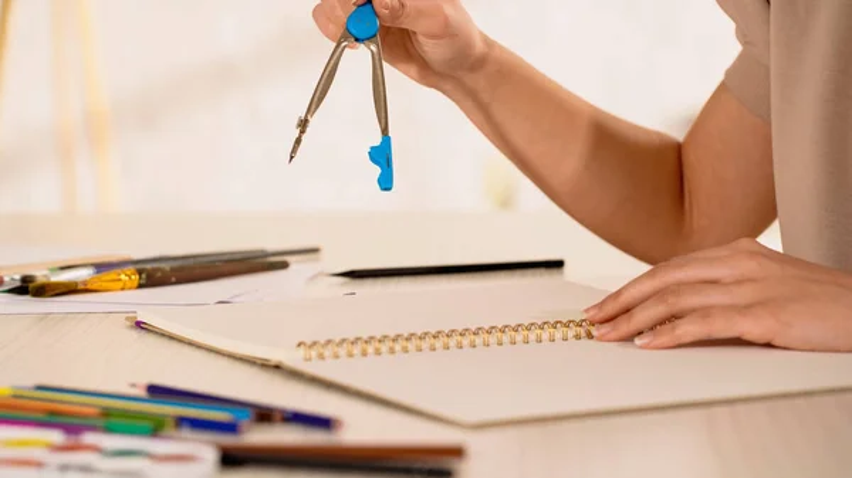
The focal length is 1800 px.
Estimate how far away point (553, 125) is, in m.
1.61
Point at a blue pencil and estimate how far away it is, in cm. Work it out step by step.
Pixel: (210, 407)
Edge pixels: (34, 387), (253, 413)
Span in the image = √((253 − 34)² + (413 − 387)²) = 221 px
Physical span ≈ 10.7 cm
Depth = focal length × physical span ÷ span in the image = 1800 × 10.7 ÷ 221 = 87.1 cm
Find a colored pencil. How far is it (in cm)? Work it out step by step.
Pixel: (347, 451)
Edge pixels: (219, 448), (463, 454)
Span in the image = √((463 − 219)² + (454 − 448)²) = 244 px
Physical span ≈ 11.1 cm
Depth = focal length × physical span ÷ span in the image = 1800 × 11.1 ÷ 244 = 81.9 cm
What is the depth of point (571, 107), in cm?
162.5
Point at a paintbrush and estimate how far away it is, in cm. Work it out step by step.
Pixel: (152, 277)
Edge pixels: (30, 291), (288, 263)
Span in the image = √((288 − 30)² + (291 − 263)²) = 260 px
Physical span ≈ 19.4 cm
Depth = focal length × physical span ÷ span in the image = 1800 × 19.4 ÷ 260 = 134.3 cm
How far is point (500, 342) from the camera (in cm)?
107.0
